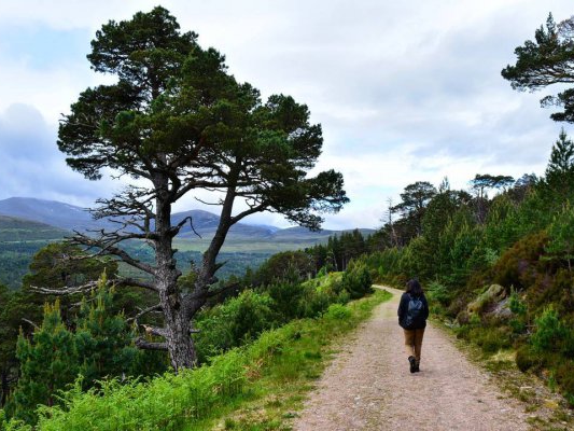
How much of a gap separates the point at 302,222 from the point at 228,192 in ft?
10.7

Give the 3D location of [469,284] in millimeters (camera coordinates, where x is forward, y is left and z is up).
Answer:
(19094, -9012, -3436)

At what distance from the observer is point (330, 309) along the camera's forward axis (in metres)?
19.4

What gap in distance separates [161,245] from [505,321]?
39.9ft

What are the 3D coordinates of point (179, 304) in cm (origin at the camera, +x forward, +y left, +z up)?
(1416, 393, -324)

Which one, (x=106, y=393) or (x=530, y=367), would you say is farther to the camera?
(x=530, y=367)

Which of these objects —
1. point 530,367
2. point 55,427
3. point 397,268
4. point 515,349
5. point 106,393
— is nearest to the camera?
point 55,427

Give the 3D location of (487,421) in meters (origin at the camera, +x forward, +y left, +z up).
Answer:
(5.91, -3.07, -3.16)

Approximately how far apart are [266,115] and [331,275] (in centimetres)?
4411

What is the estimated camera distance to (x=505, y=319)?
12.4m

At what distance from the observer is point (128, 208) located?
44.5ft

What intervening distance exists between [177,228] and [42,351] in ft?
24.1

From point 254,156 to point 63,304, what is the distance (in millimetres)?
27964

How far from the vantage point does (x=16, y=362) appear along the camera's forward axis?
33.2 m

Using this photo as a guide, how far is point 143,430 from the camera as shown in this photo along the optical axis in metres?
5.83

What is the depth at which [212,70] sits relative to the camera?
1245 centimetres

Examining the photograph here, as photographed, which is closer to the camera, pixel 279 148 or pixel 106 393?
pixel 106 393

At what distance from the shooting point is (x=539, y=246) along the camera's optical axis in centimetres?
1373

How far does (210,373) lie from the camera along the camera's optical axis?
7.71 meters

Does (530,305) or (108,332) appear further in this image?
(108,332)

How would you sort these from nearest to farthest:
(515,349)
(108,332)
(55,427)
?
(55,427)
(515,349)
(108,332)

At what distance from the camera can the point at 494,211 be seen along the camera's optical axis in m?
31.2

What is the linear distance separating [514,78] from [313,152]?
39.2ft
